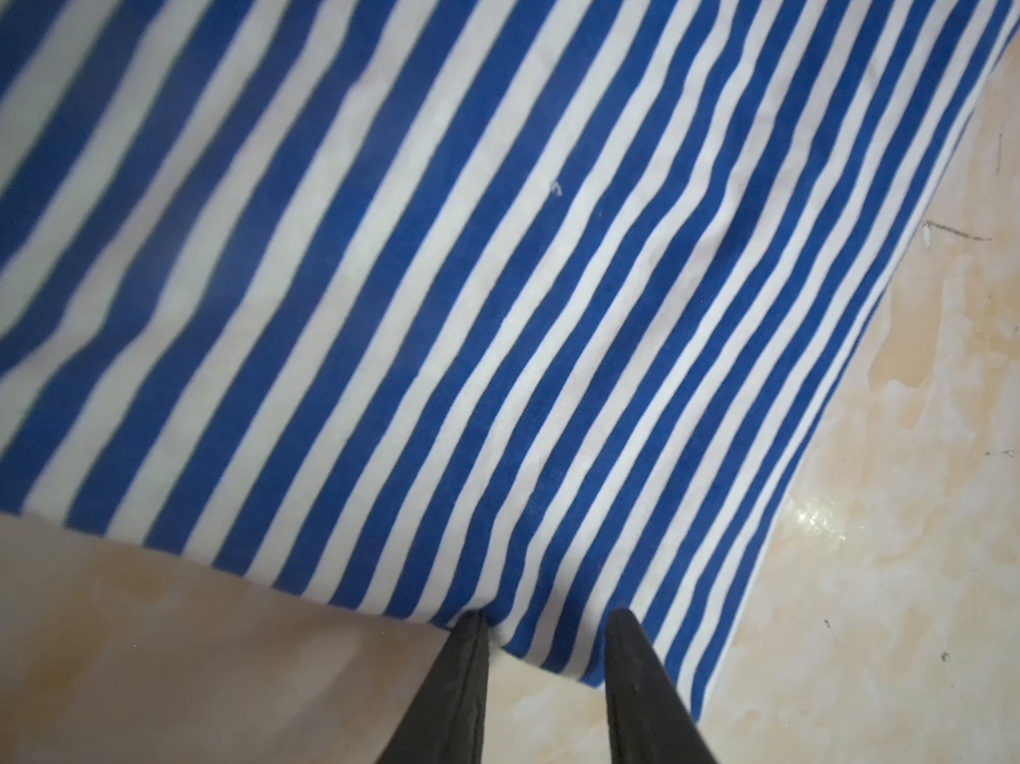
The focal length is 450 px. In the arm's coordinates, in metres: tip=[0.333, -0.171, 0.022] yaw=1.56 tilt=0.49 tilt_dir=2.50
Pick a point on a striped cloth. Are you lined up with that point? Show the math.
Striped cloth: at (380, 302)
Where the gripper would land: (527, 626)
Error right in the picture ≈ -0.029 m
Error up in the picture ≈ 0.065 m
Picture right, in the arm's axes = (cos(yaw), sin(yaw)) = (cos(1.56), sin(1.56)) = (0.011, 1.000)
Picture up, in the arm's axes = (-sin(yaw), cos(yaw)) = (-1.000, 0.011)
Move = error right × picture right + error up × picture up = -0.029 × (0.011, 1.000) + 0.065 × (-1.000, 0.011) = (-0.065, -0.028) m
Target = tip + move = (0.333, -0.171) + (-0.065, -0.028) = (0.268, -0.199) m
Distance to move = √((-0.065)² + (-0.028)²) = 0.071 m
Lined up (within 0.02 m)? 0.071 ≥ 0.02, so no
